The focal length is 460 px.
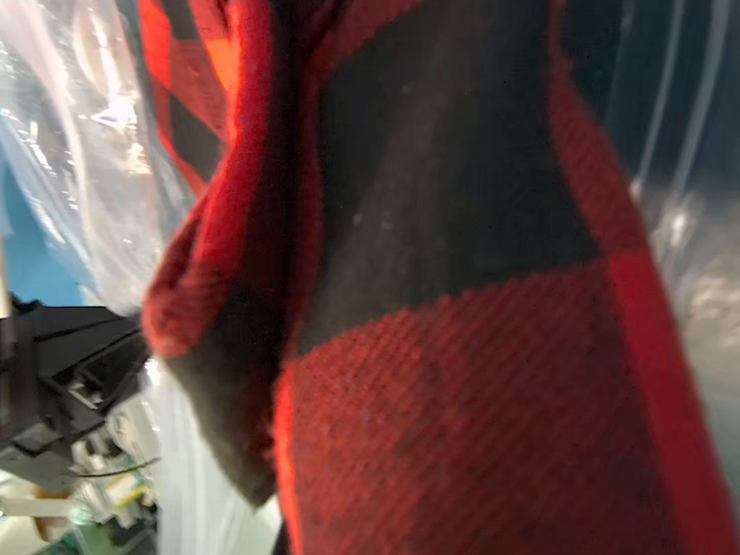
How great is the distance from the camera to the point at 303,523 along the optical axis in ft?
0.184

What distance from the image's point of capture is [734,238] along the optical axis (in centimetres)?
11.4

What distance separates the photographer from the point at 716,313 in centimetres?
12.3

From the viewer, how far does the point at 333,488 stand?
5.5 cm

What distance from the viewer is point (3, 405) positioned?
22.2 centimetres

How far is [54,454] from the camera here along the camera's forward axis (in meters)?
0.244

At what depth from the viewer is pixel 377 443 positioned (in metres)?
0.054

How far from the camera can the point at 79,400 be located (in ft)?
0.823

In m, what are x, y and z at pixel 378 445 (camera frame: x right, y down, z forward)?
(0.001, 0.017, 0.054)

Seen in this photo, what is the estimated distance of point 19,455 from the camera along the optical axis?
23.0 cm
